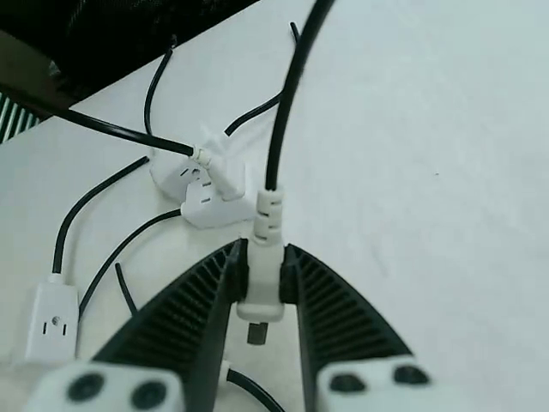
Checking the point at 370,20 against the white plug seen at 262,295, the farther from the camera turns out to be the point at 370,20.
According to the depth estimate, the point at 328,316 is 10 centimetres from the camera.
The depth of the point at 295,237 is 22 centimetres.
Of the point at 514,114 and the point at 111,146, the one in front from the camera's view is the point at 514,114.
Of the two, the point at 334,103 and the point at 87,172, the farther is the point at 87,172.
